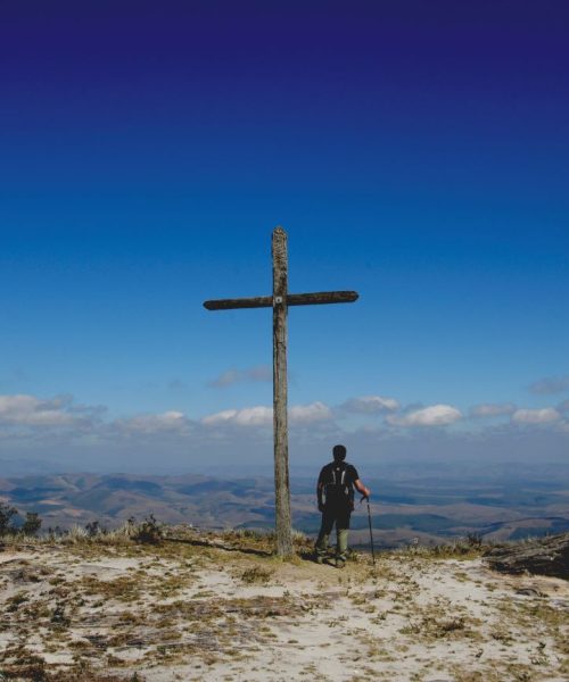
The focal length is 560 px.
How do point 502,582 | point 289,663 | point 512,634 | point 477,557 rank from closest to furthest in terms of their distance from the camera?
1. point 289,663
2. point 512,634
3. point 502,582
4. point 477,557

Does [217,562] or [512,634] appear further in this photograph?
[217,562]

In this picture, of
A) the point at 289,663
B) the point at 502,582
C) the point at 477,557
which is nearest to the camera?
the point at 289,663

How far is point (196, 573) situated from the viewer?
13.0 metres

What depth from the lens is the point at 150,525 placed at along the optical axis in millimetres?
17000

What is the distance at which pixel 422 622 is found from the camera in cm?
1045

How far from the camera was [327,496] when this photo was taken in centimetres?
1507

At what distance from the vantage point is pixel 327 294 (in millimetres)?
14867

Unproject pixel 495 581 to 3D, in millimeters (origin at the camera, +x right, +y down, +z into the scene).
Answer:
(5198, 5926, 13828)

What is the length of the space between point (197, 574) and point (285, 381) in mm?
5125

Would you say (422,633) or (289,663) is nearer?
(289,663)

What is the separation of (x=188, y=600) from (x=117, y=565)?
2970 mm

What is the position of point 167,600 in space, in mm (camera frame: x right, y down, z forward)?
(-2304, 5136, 11094)

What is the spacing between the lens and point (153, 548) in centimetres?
1504

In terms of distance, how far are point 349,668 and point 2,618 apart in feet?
21.2

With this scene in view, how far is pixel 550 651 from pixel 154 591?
7.39 meters

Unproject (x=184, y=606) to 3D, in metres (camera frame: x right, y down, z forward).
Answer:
(-1.90, 5.08, 10.74)

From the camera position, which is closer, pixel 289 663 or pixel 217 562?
pixel 289 663

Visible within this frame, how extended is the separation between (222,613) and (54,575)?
4340 mm

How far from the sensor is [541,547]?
15.0 meters

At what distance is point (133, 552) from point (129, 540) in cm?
151

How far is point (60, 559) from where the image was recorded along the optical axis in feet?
44.2

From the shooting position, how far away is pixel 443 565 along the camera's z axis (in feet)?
51.0
